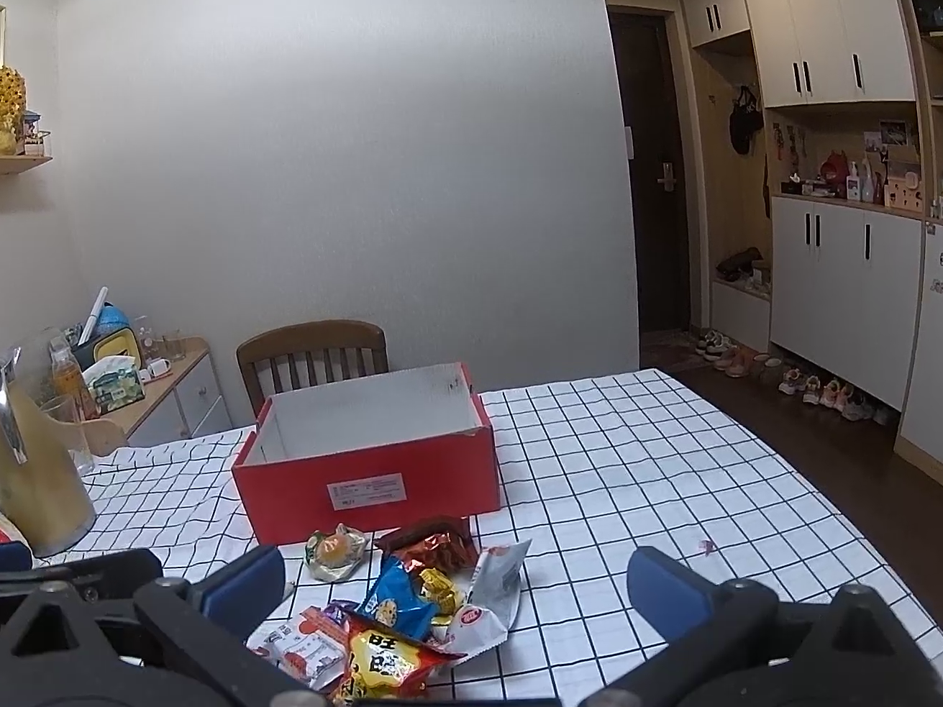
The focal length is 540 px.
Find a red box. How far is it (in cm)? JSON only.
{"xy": [391, 450], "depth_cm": 53.0}
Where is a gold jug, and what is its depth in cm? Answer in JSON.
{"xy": [36, 480], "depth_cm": 55.4}
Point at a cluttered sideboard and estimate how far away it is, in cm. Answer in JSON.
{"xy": [875, 165], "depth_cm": 168.0}
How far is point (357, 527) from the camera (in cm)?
57.2
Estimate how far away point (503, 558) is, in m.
0.44
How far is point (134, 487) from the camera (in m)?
0.73
